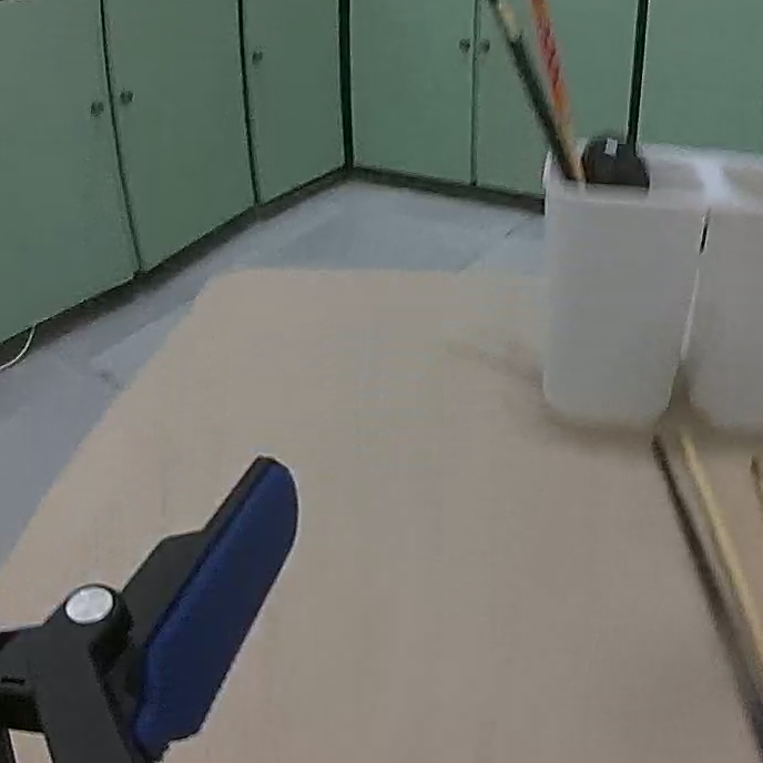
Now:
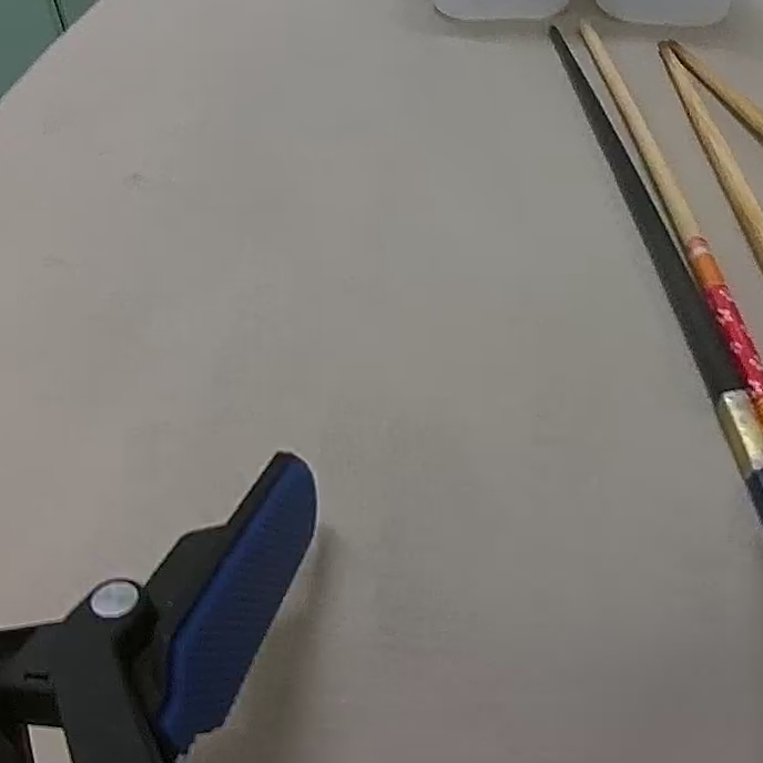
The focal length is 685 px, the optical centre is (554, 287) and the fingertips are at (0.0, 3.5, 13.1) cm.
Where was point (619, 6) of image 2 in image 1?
[713, 411]
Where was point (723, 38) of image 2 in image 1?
out of view
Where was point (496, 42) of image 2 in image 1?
[606, 456]
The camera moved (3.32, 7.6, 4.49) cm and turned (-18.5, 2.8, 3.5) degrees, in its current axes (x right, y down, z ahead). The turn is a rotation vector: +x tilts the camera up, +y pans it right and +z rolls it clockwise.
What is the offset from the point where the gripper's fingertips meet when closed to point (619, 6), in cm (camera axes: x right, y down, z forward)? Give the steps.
Match in image 1: (713, 411)
Lens distortion: too large to triangulate
Depth ≈ 28.5 cm
Right of the camera ≈ 2.9 cm
Down from the camera ≈ -12.5 cm
From the fingertips = (right, down, depth) - fingertips = (2.9, -12.5, 28.5) - (0.0, 3.5, 13.1) = (2.9, -16.0, 15.4) cm
Would closing now pinch that exact spot? no
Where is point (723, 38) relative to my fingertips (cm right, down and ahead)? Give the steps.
Match in image 1: out of view, so can't triangulate
Depth ≈ 28.2 cm
Right of the camera ≈ 7.5 cm
Down from the camera ≈ -11.0 cm
From the fingertips = (right, down, depth) - fingertips = (7.5, -11.0, 28.2) - (0.0, 3.5, 13.1) = (7.5, -14.5, 15.1) cm
Would closing now pinch that exact spot? no
